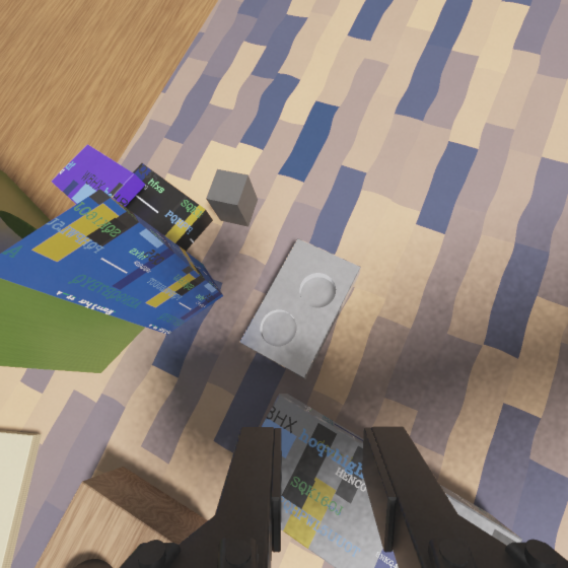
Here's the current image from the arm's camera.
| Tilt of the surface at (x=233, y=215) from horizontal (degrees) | 90 |
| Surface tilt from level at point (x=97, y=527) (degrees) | 0 |
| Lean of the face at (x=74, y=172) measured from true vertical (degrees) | 72 |
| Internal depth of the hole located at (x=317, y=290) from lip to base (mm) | 10 |
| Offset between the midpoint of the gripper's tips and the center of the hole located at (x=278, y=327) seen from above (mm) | 63 |
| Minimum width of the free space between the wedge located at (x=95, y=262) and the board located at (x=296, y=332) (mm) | 32 |
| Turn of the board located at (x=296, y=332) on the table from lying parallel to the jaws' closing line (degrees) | 61 |
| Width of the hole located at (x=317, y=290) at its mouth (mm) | 24 |
